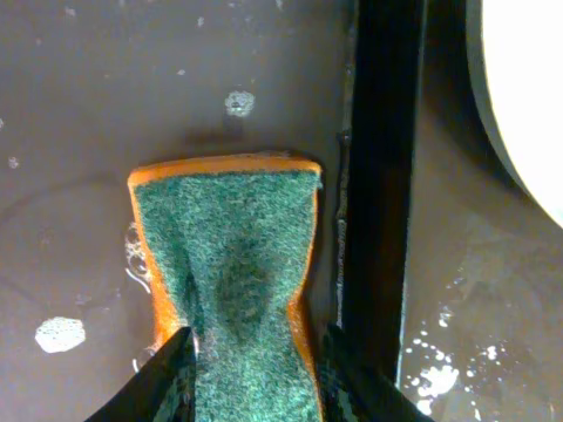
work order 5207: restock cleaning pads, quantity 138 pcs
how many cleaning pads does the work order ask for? 138 pcs
Report the depth value at the spot at pixel (108, 102). Use inches. 4.6 inches.
What distance separates the green-orange sponge near (233, 251) from the camera (inches)? 4.6 inches.
How far off is the spot at pixel (46, 209) from whoever took this picture (inches)? 4.6 inches.
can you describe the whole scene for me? a green, orange-edged cloth or sponge lies on a dark surface dotted with pale spots and bubbly patches. a black strip runs down to the right of it, and part of a smooth white object with a curved edge shows in the top right corner.
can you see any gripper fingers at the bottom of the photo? yes, two dark fingers show at the bottom.
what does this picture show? a fuzzy green piece of cloth or sponge with orange edges lying on a dark, wet-looking surface.
